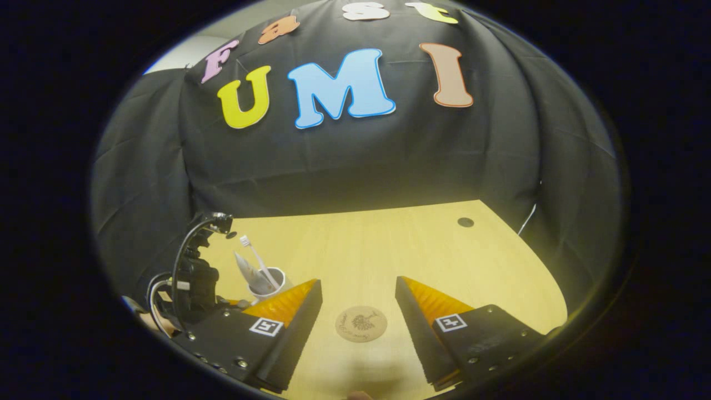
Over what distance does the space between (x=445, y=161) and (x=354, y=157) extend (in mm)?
319

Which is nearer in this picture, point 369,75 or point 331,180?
point 369,75

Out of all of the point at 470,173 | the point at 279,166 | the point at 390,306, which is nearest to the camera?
the point at 390,306

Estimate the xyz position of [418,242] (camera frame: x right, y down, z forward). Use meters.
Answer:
(0.170, 0.116, 0.456)

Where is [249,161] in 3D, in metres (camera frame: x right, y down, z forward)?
(-0.470, -0.218, 0.661)

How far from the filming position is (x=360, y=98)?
48.5 centimetres

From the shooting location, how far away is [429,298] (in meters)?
0.099

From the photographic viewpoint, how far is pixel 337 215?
66.3cm

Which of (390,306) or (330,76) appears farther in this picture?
(330,76)

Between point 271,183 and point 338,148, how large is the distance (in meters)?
0.346

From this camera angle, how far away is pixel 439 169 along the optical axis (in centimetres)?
56.5

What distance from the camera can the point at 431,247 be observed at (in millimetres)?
427

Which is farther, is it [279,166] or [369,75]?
[279,166]

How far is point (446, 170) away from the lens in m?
0.563

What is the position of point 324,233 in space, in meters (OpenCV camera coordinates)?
(-0.102, 0.102, 0.560)

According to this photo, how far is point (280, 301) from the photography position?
9.7 cm

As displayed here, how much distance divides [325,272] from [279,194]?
1.598 feet

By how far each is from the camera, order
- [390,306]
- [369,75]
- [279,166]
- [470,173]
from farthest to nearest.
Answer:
[279,166] > [470,173] > [369,75] > [390,306]

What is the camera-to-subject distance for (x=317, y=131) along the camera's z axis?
0.579 metres

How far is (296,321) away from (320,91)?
2.246ft

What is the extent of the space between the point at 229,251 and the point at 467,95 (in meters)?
1.017

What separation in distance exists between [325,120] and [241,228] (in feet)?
1.962

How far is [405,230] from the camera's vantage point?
51.5 cm
